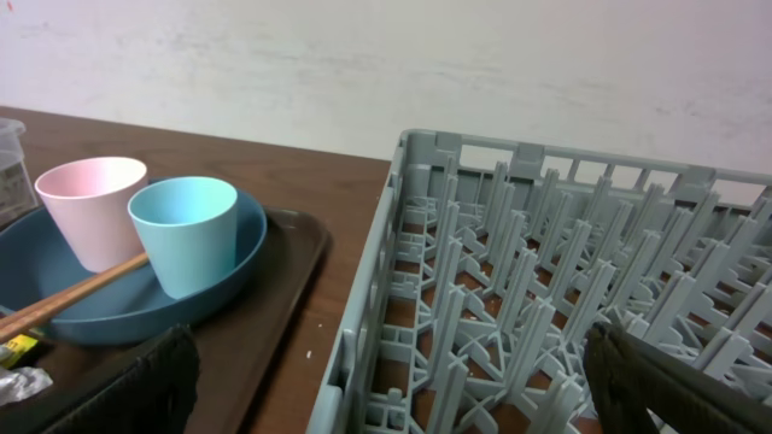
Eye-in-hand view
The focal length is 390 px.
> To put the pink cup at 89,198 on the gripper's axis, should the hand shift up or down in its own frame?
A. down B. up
A
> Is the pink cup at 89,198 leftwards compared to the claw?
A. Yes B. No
A
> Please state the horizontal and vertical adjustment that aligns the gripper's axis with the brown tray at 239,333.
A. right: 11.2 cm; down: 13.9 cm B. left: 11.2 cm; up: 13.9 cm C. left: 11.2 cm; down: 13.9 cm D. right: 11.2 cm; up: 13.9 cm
C
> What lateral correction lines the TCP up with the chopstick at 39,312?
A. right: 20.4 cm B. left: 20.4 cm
B
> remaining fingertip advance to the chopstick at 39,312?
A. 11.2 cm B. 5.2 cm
A
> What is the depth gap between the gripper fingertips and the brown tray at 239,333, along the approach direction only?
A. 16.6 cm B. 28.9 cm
A
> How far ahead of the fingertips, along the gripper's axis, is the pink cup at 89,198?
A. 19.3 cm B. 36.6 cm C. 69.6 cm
A
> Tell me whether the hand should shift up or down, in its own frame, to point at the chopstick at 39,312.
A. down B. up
A
